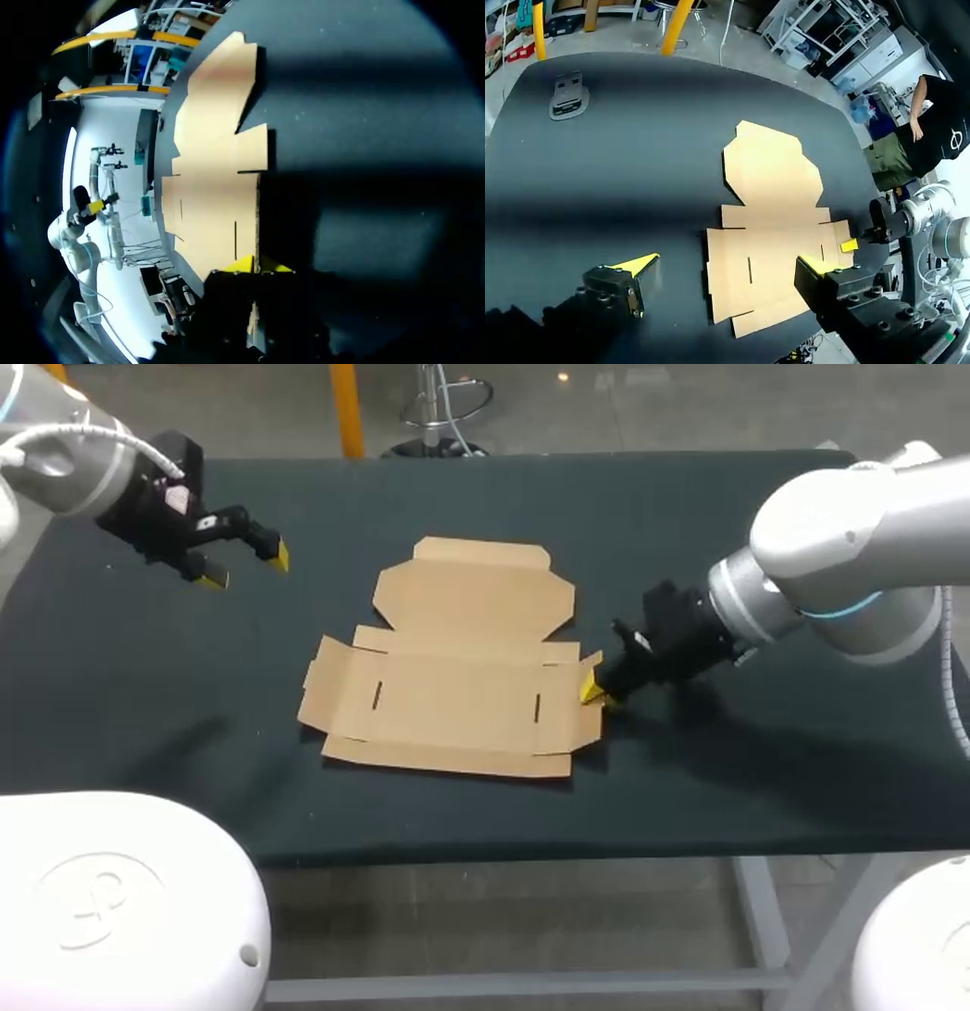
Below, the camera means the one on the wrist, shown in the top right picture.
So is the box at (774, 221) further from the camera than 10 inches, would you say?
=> yes
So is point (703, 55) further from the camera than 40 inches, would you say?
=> yes
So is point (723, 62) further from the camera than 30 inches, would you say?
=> yes
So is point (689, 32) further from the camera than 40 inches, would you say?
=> yes
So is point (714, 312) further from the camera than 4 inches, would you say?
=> yes
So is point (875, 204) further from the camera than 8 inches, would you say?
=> yes
